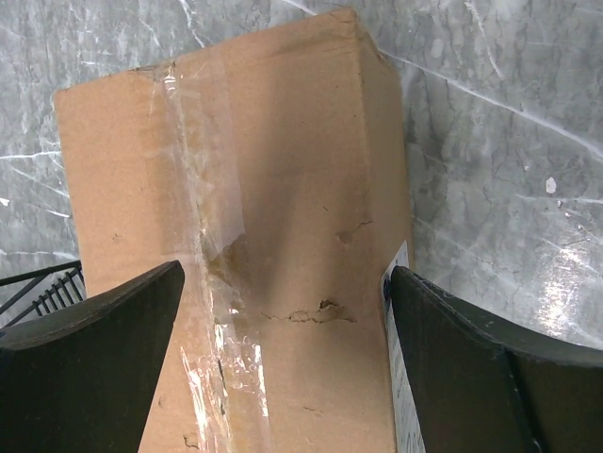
Between the point at <437, 390> and the point at <345, 123>, the one closer to the camera is the point at <437, 390>.
The point at <299, 83> has a depth from the camera of 5.4 in.
In the depth comparison of the point at <422, 194> and the point at <100, 233>, the closer one is the point at <100, 233>.
Going straight from the point at <115, 213> to the point at <345, 123> covers 4.8 in.
The point at <541, 41> appears at a camera distance of 7.5 in.
